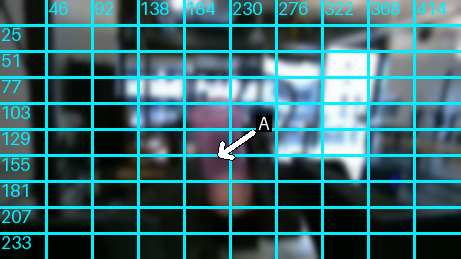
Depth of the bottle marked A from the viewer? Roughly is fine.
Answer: 0.11 metres
